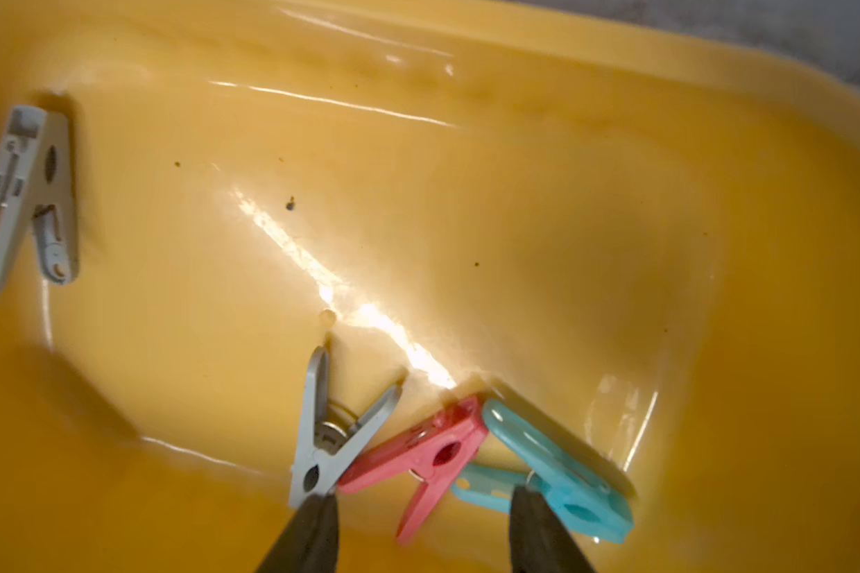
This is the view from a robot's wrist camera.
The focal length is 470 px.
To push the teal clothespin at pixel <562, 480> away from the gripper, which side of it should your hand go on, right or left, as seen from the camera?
Left
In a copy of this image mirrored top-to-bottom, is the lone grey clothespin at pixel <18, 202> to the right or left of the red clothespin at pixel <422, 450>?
Left
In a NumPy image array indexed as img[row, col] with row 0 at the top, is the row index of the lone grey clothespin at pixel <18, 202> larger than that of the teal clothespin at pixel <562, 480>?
No
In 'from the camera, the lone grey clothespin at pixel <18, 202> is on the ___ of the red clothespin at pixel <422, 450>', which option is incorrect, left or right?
Right
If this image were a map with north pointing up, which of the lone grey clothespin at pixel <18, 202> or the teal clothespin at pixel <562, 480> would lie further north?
The lone grey clothespin
